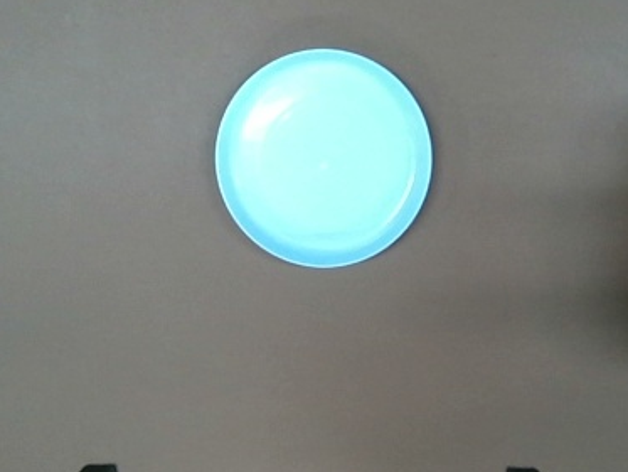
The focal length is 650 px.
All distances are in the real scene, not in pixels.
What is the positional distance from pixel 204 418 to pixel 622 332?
0.398m

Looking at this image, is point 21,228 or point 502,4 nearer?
point 502,4

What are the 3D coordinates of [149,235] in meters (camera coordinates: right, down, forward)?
(-0.148, 0.000, 0.599)

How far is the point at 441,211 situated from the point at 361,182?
0.251 ft

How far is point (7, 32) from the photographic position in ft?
1.912

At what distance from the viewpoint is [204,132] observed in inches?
22.93

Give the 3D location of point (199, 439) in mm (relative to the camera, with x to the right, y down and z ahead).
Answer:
(-109, 194, 624)

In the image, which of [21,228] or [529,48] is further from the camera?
[21,228]

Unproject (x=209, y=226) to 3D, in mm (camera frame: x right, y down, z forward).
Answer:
(-93, -8, 594)

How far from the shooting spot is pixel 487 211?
57.3 centimetres

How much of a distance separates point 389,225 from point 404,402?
0.556 ft

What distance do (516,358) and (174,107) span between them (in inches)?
15.03

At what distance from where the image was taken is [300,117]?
0.567 m

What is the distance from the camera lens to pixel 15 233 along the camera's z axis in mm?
608

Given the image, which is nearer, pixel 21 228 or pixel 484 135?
pixel 484 135

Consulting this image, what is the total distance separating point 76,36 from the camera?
0.579 metres

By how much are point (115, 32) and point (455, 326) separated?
15.57 inches

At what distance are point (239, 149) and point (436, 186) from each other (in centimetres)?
17.5

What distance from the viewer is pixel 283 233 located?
0.582m

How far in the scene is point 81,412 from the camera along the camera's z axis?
0.629 metres

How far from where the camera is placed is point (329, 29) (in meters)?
0.562
